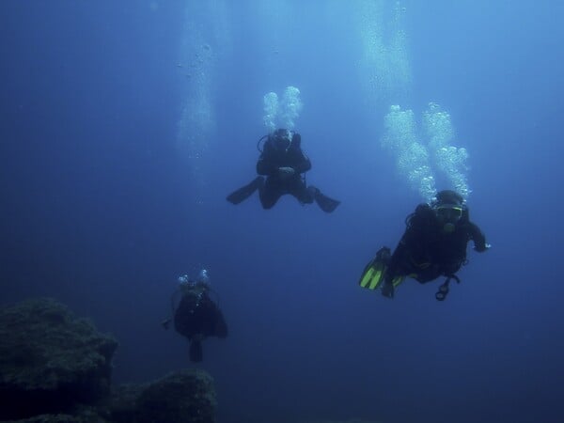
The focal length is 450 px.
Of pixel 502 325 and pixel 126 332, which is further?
pixel 502 325

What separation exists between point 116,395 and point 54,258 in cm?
4655

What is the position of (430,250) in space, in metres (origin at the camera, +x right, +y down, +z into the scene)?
(1.93, 0.51, 5.82)

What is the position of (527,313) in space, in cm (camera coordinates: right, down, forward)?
(3868, 1605, 7031)

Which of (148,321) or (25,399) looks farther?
(148,321)

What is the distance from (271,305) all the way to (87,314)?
24.9 m

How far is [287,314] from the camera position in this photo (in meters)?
54.5

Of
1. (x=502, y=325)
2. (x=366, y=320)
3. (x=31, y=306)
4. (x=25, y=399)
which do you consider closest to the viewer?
(x=25, y=399)

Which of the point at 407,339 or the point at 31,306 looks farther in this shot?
the point at 407,339

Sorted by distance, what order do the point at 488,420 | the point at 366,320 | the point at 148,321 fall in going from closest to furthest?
1. the point at 488,420
2. the point at 148,321
3. the point at 366,320

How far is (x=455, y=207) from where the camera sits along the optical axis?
219 inches

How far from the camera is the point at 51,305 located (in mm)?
10734

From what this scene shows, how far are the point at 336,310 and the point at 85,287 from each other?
2922cm

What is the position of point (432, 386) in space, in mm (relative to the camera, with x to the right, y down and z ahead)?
(14665, 17041, 43438)

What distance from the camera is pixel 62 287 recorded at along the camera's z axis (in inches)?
1758

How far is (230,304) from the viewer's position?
5447 centimetres

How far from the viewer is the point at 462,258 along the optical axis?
5848 millimetres

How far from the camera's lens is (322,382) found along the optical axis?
119ft

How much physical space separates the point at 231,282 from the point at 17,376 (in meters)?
53.1

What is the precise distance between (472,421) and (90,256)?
45901 millimetres

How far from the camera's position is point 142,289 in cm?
5219

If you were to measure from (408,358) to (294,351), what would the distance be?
1369cm

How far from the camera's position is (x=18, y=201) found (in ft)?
213
